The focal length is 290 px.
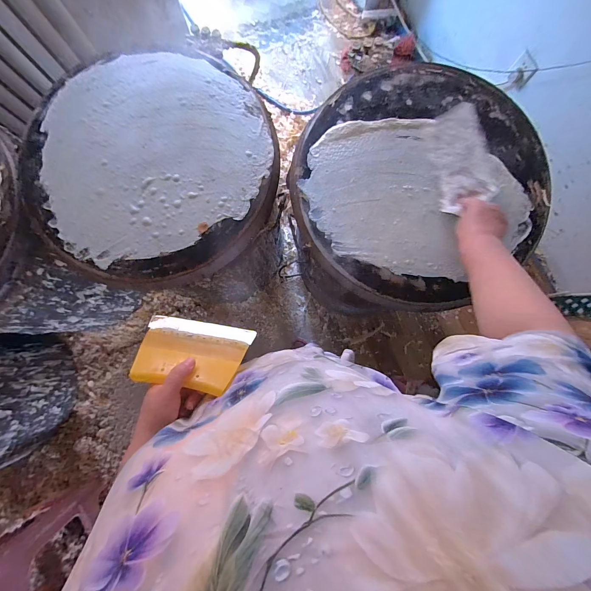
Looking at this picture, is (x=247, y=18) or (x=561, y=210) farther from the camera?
(x=247, y=18)

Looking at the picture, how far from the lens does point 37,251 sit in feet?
2.454

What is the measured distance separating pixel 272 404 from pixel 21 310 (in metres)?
0.952

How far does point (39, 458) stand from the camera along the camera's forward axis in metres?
1.239

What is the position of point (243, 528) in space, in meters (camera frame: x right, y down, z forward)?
(-0.032, 0.142, 0.175)

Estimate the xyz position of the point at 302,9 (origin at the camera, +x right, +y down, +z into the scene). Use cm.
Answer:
(3.3, -143.3, 143.8)

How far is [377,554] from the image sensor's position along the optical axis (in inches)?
5.54

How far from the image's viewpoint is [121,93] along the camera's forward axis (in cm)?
66.7

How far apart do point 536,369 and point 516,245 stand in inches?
20.91

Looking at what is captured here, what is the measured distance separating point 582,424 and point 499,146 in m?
0.697

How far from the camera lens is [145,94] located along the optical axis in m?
0.668

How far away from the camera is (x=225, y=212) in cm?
64.5

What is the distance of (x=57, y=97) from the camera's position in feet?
2.164

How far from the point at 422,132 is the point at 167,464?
76.0 cm

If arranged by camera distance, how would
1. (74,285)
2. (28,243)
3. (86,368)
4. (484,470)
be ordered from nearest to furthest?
(484,470)
(28,243)
(74,285)
(86,368)

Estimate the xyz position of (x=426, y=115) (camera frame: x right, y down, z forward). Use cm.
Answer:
(30.3, -41.7, 66.7)

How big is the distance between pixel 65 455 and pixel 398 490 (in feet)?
5.393

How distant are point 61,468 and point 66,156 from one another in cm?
133.4

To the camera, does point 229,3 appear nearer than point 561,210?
No

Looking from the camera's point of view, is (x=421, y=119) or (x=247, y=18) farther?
(x=247, y=18)

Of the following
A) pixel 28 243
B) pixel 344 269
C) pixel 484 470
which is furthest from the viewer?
pixel 28 243

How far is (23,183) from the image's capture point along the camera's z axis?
2.200ft

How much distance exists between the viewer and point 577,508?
0.133 meters
